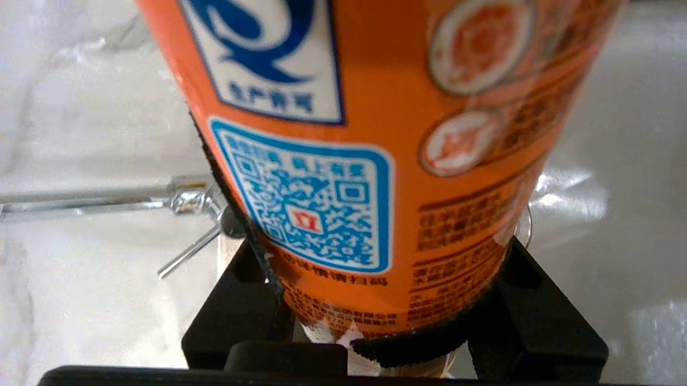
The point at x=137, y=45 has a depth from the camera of 37.1 centimetres.
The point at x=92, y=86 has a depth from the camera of 36.2 centimetres.
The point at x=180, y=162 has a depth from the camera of 39.8 centimetres.
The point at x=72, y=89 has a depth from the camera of 35.4 centimetres.
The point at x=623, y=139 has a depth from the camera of 32.9 centimetres.
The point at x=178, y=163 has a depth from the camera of 39.8 centimetres.
